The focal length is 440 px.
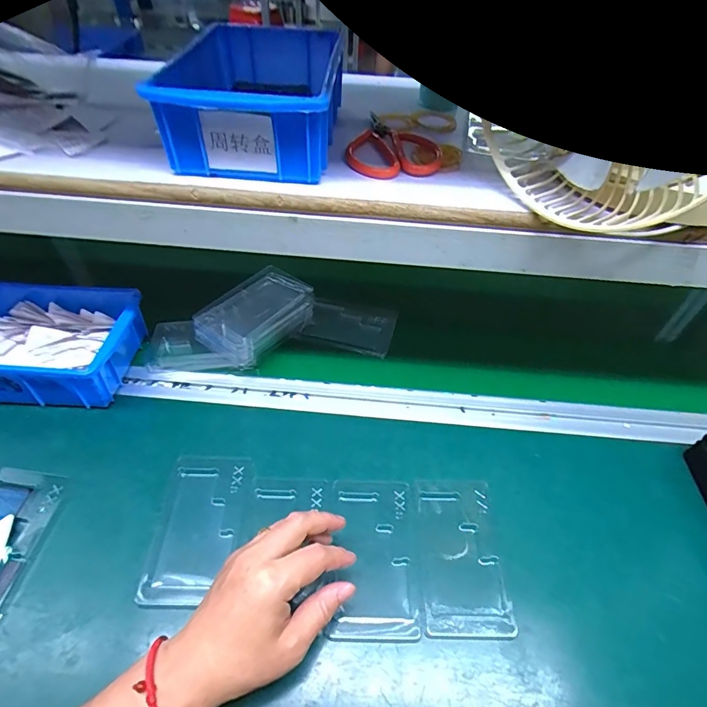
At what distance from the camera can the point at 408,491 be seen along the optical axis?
0.41 meters

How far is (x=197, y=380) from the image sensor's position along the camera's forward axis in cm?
51.0

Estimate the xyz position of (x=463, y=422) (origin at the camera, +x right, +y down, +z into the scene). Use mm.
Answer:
(124, 77, 489)

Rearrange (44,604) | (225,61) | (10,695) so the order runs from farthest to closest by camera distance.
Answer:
(225,61) → (44,604) → (10,695)

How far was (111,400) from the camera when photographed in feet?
1.55

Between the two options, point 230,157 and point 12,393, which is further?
point 12,393

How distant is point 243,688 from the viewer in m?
0.27

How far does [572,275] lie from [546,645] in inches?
11.79

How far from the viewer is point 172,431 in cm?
44.2

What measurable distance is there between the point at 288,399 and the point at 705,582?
422 mm

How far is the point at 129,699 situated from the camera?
0.26 meters

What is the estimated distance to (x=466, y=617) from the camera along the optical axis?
1.156 ft

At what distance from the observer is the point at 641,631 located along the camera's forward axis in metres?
0.35

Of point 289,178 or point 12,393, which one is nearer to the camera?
point 289,178

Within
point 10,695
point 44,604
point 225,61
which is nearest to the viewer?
point 10,695

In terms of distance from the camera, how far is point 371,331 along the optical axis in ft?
1.84

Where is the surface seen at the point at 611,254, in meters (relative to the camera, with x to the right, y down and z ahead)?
(0.207, -0.079, 0.348)

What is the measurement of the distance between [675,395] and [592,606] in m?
0.42

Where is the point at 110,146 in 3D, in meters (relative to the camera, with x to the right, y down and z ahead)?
(-0.226, -0.193, 0.405)

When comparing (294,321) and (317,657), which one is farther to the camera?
(294,321)

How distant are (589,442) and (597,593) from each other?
0.15m

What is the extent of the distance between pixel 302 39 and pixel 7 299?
45.3 cm

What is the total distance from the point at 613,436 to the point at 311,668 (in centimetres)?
37.7
